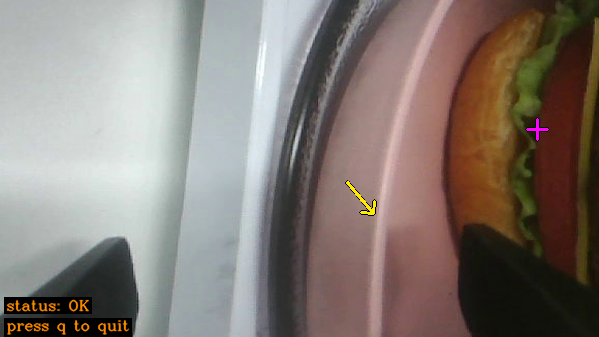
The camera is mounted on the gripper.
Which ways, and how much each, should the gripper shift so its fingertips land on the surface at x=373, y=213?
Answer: right 1.6 cm, then up 2.0 cm, then back 1.1 cm
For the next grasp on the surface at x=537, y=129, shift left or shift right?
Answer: right
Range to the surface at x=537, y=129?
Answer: 15.6 cm
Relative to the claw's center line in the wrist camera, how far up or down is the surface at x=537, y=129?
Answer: up 1.7 cm
